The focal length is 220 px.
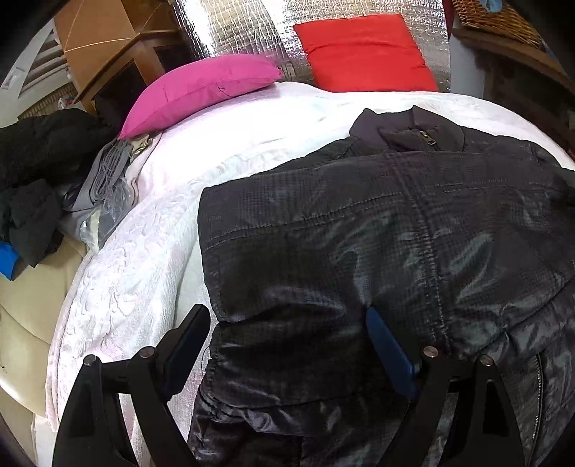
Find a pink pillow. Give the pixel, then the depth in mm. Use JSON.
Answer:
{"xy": [201, 89], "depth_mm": 337}

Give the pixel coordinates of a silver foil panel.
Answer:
[237, 28]

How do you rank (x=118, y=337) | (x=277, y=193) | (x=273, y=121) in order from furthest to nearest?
(x=273, y=121), (x=118, y=337), (x=277, y=193)

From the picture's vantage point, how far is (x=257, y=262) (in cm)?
12.6

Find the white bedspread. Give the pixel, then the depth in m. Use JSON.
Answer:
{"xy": [151, 251], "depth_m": 0.254}

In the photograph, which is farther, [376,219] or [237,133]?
[237,133]

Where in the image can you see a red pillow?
(363,54)

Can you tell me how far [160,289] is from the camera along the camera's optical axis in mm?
187

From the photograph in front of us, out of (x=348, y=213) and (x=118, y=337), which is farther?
(x=118, y=337)

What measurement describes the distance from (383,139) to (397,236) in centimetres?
16.9

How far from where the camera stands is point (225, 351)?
10.5 centimetres

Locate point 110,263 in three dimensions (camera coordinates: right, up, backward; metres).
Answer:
(-0.309, -0.031, -0.299)

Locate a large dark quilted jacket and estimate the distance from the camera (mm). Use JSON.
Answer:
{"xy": [377, 251], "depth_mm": 115}

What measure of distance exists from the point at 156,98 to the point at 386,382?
582 millimetres

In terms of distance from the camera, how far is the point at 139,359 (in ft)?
0.199

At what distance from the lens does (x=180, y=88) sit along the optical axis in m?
0.332

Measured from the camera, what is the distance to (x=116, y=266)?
0.283 metres

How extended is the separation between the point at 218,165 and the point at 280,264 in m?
0.289

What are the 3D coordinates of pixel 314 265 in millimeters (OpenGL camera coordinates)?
(16, -10, -119)

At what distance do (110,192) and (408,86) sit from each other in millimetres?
841

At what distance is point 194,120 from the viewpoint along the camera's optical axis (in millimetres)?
409

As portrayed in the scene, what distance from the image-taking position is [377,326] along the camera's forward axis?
3.49 inches
